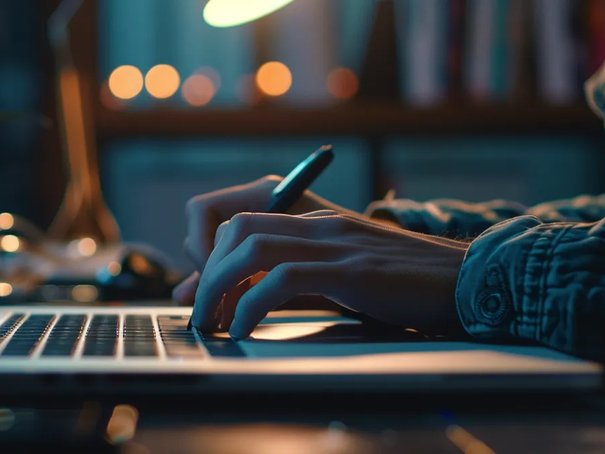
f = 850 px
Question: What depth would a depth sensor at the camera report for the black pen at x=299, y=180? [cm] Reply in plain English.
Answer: About 67cm.

